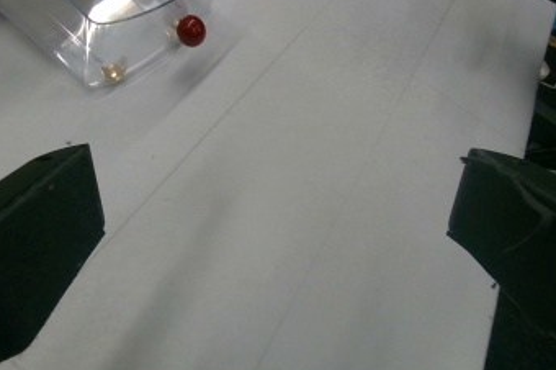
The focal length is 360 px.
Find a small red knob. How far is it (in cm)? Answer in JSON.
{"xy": [190, 25], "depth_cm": 20.2}
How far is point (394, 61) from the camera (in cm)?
28.6
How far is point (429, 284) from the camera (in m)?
0.204
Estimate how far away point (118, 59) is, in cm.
21.9
